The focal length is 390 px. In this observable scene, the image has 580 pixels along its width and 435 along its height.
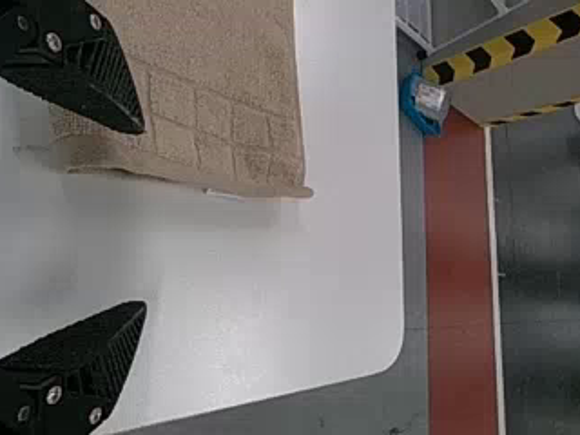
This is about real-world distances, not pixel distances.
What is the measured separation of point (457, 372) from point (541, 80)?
5.399ft

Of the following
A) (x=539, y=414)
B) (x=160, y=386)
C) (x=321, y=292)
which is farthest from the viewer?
(x=539, y=414)

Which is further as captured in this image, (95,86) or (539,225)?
(539,225)

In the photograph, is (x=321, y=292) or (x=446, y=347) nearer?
(x=321, y=292)

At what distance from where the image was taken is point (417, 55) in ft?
7.06

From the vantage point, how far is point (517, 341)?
275.7cm

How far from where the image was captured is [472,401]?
7.319ft

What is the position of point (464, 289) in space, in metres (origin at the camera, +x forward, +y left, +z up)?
(2.305, -1.031, -0.423)

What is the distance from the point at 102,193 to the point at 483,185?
9.251 feet

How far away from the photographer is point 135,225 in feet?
0.72

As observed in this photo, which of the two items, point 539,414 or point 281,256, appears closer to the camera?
point 281,256

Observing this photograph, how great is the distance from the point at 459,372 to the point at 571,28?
1.78 metres

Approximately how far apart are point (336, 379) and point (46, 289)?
22.2cm

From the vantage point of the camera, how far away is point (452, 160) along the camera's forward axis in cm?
236.6

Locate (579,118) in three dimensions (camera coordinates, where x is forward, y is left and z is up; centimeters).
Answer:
(494.5, -369.7, 126.4)

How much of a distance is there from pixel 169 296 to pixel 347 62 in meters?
0.27

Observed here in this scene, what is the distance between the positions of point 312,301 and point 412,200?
1.80 m

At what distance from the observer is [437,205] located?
2175 millimetres

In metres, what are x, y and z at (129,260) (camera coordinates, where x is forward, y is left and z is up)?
(0.216, 0.088, -0.023)

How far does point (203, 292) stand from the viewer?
244 millimetres

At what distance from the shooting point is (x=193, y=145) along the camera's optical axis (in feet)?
0.79

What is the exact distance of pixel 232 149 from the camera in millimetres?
263

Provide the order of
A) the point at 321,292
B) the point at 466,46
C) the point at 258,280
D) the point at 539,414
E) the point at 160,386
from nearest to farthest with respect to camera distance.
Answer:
the point at 160,386 < the point at 258,280 < the point at 321,292 < the point at 466,46 < the point at 539,414
